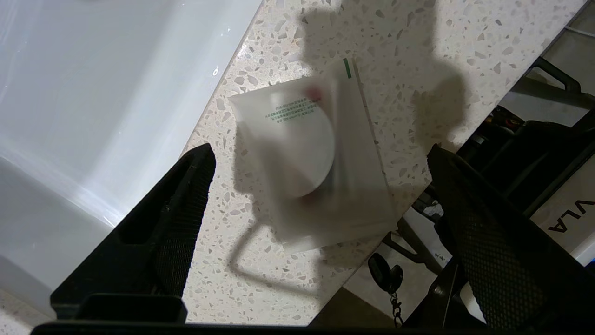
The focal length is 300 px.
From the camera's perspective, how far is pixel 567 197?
0.232m

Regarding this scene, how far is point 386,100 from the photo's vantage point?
0.507 feet

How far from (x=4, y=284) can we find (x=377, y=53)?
334 millimetres

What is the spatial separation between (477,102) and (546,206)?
0.159 m

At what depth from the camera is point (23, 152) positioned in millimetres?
323

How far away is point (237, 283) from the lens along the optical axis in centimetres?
19.9

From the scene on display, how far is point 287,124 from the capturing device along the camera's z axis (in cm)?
15.3

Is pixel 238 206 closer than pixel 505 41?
No

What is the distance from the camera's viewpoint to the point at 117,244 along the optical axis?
0.265 feet

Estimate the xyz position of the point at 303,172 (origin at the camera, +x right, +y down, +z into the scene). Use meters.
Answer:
(0.002, 0.001, 0.161)

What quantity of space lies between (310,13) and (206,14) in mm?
176

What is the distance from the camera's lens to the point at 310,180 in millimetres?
162

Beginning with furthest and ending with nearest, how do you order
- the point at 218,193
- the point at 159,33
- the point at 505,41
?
1. the point at 159,33
2. the point at 218,193
3. the point at 505,41

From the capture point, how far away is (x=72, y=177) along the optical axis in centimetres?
34.2

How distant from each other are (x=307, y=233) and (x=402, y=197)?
5.8cm

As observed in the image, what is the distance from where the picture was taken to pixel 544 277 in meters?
0.073

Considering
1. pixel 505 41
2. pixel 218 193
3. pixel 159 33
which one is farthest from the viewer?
pixel 159 33

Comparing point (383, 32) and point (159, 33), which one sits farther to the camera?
point (159, 33)

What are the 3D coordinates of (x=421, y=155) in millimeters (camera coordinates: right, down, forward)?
(66, -8, 161)

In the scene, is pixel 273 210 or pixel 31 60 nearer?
pixel 273 210

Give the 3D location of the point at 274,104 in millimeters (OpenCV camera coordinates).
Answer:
(-12, -33, 152)

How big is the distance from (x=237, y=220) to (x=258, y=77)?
0.086 metres

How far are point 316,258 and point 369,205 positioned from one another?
49mm
